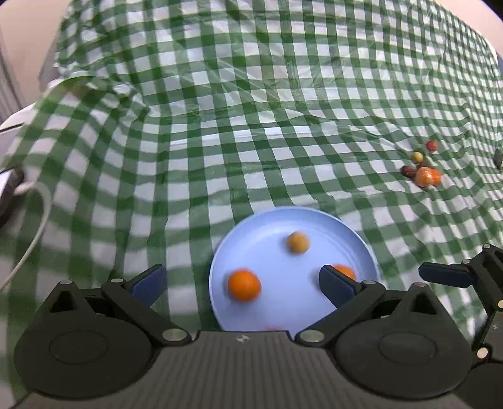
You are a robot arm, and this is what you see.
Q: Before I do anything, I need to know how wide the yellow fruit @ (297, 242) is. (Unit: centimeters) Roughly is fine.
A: 3 centimeters
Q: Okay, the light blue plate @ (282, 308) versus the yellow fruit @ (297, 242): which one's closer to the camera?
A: the light blue plate
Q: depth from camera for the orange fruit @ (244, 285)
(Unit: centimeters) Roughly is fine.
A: 24 centimeters
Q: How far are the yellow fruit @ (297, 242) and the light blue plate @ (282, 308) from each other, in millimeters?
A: 84 millimeters
